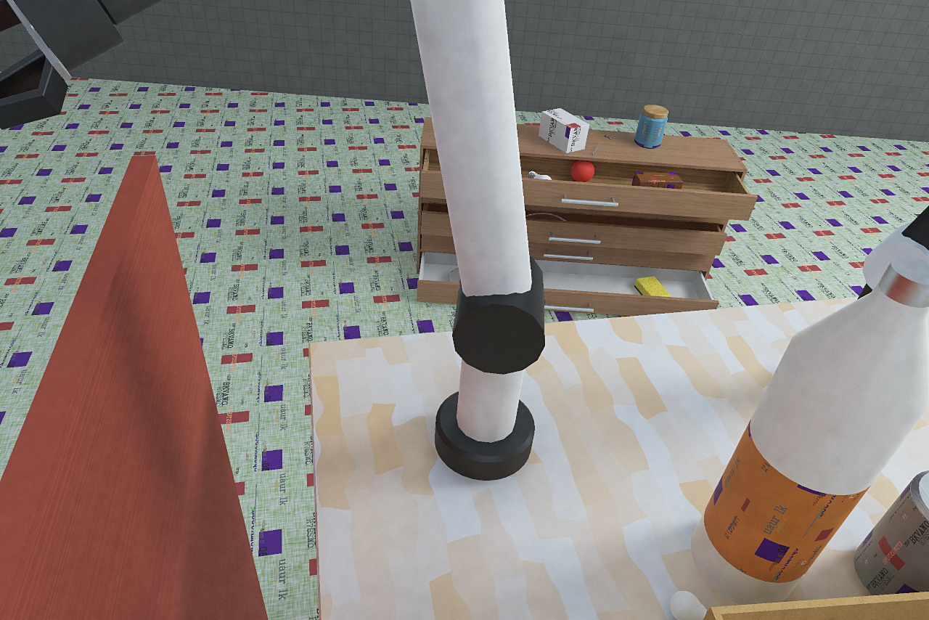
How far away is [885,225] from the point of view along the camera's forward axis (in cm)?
251.1

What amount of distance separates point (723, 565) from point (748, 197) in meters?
1.379

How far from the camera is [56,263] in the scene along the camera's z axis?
1.957 meters

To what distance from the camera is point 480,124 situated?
1.387ft

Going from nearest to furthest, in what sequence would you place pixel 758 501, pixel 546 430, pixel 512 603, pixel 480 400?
pixel 758 501 < pixel 512 603 < pixel 480 400 < pixel 546 430

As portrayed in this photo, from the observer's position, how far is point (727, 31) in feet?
9.553

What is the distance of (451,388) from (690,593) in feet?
1.010

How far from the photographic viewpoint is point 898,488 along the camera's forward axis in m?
0.648

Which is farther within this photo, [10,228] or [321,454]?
[10,228]

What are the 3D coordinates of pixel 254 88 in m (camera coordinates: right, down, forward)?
(-1.005, -1.057, 3.118)

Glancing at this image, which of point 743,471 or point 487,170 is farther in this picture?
point 743,471

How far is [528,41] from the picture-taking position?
2957mm

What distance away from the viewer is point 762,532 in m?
0.489

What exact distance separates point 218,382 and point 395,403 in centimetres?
108.1

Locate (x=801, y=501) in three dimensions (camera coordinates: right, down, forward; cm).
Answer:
(23.6, 13.4, 45.6)

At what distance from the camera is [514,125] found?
443 mm

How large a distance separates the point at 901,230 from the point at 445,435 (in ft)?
1.623
